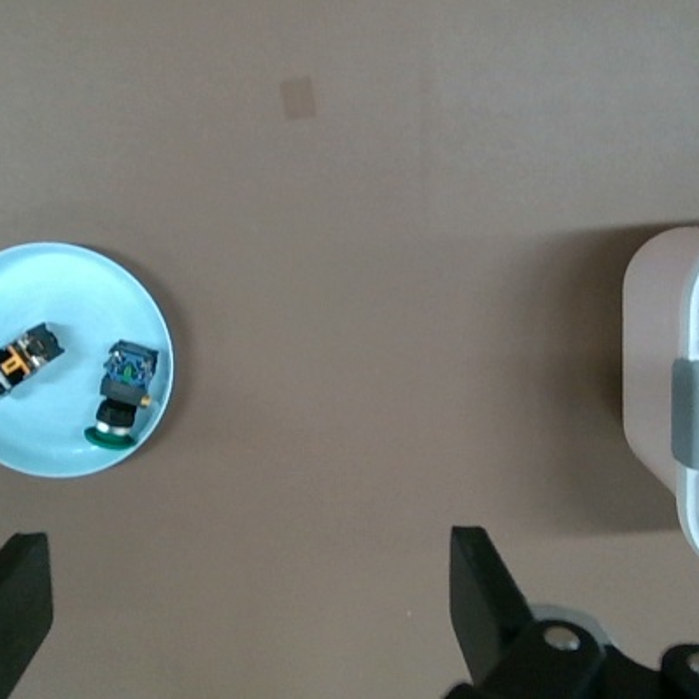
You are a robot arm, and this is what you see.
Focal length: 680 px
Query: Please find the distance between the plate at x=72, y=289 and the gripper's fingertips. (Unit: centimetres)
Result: 40
